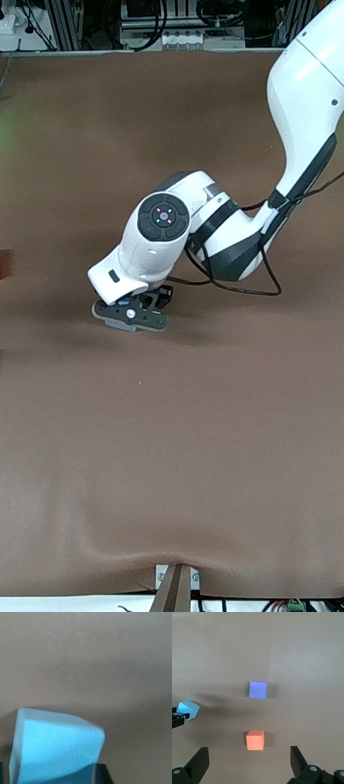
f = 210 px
### What's the depth to the blue block @ (54,759)? Answer in m.
0.147

### Which object, the spot at (59,680) or the spot at (85,754), has more distance to the camera?
spot at (59,680)

### In terms of distance to the camera, which is greater: the spot at (130,767) or the spot at (9,698)?
spot at (130,767)

### From the camera, how far is the spot at (21,675)? Answer in m.
0.184

